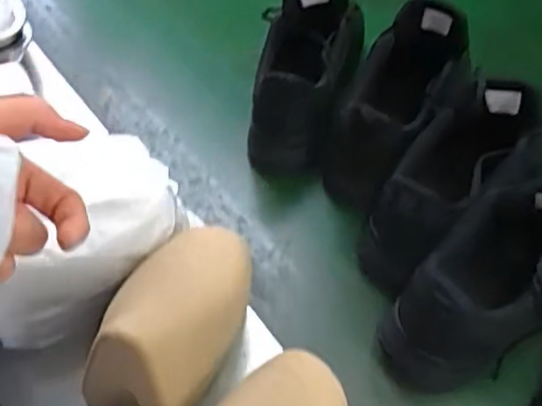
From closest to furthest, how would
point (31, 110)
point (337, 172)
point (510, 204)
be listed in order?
point (31, 110), point (510, 204), point (337, 172)

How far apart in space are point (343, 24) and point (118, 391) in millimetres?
468

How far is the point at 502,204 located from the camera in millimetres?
560

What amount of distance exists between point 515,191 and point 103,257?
1.170 feet

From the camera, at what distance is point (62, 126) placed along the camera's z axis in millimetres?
303

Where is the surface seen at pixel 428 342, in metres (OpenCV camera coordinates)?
(0.129, 0.115, 0.523)

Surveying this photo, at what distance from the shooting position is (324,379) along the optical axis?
46.7 centimetres

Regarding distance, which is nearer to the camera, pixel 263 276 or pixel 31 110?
pixel 31 110

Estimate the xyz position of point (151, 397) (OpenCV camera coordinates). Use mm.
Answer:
(-89, 144, 456)

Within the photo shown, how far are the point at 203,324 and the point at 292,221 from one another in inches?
10.13

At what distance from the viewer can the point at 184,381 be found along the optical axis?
0.464 metres

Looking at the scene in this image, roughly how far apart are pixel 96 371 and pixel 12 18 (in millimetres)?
483

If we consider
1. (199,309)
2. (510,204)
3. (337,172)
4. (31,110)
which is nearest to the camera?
(31,110)

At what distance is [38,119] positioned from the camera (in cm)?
29.5

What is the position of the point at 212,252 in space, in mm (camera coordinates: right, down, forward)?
(-47, 40, 503)

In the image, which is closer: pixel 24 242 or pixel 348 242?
pixel 24 242

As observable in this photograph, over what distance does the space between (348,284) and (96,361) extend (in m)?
0.294

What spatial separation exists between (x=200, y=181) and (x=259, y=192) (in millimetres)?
69

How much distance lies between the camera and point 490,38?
101.3 centimetres

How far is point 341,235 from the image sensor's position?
2.228 ft

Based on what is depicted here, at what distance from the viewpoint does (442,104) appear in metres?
0.650

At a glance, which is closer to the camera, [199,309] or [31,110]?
[31,110]

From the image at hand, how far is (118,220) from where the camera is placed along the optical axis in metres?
0.527
